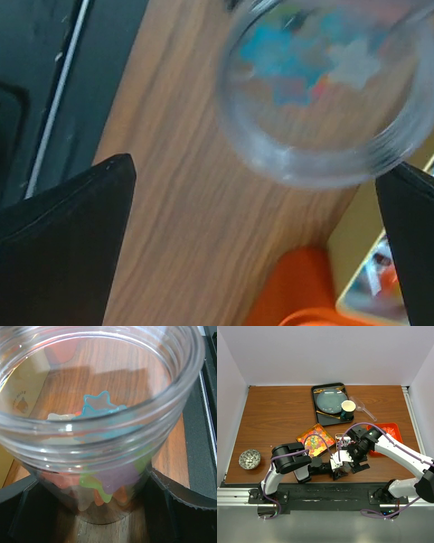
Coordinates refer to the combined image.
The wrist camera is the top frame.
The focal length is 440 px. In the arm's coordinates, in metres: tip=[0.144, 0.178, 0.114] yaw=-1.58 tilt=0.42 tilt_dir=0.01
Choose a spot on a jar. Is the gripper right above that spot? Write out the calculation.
Jar: pixel (330, 96)
Going straight down, the gripper lands at: (255, 56)
Error right in the picture ≈ 0.043 m
Error up in the picture ≈ -0.023 m
Picture right, in the arm's axes = (cos(yaw), sin(yaw)) = (cos(-1.58), sin(-1.58)) = (-0.009, -1.000)
Picture up, in the arm's axes = (-sin(yaw), cos(yaw)) = (1.000, -0.009)
Move = error right × picture right + error up × picture up = 0.043 × (-0.009, -1.000) + (-0.023) × (1.000, -0.009) = (-0.023, -0.043) m
Target = tip + move = (0.144, 0.178) + (-0.023, -0.043) = (0.121, 0.135) m
Distance to move = √((-0.023)² + (-0.043)²) = 0.049 m
Lined up (within 0.02 m)? 0.049 ≥ 0.02, so no
